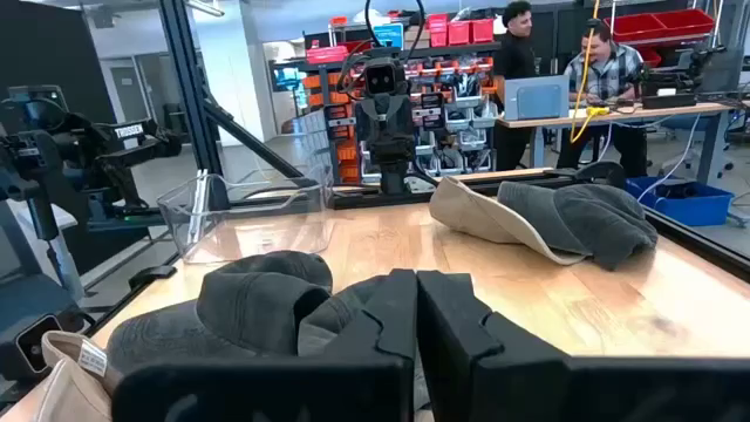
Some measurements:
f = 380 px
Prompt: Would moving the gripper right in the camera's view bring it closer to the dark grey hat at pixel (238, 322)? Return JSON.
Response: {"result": "no"}

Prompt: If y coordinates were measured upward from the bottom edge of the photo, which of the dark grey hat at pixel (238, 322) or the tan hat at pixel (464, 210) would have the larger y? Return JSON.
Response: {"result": "the tan hat"}

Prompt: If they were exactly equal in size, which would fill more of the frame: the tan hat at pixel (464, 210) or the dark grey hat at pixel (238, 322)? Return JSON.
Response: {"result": "the dark grey hat"}

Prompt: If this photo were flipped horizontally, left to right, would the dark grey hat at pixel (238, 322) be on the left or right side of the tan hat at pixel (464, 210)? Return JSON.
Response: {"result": "right"}

